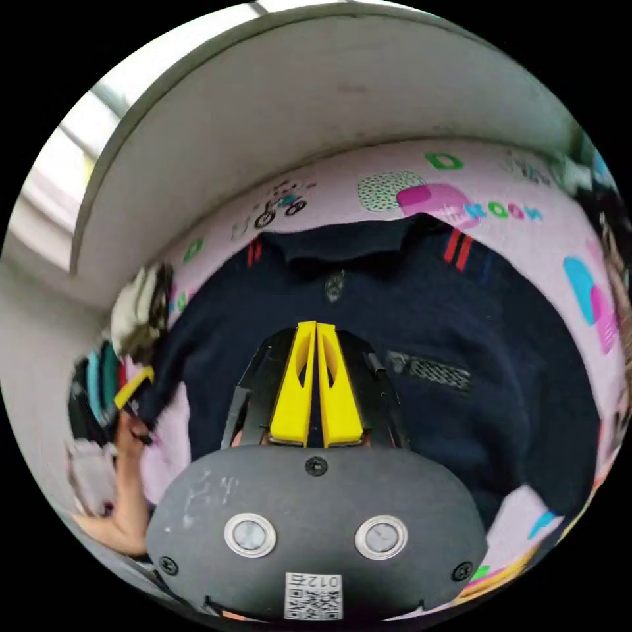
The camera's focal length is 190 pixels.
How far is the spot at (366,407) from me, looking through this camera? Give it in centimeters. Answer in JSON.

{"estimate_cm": 6.8}

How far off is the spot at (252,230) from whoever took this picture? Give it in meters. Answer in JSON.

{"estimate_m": 0.397}

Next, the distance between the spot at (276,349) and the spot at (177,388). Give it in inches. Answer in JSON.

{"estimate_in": 12.8}

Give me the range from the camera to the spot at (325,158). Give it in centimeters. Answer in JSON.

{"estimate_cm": 42.5}

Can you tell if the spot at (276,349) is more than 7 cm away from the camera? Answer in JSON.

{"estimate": true}

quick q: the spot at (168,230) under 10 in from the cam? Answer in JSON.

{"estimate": false}

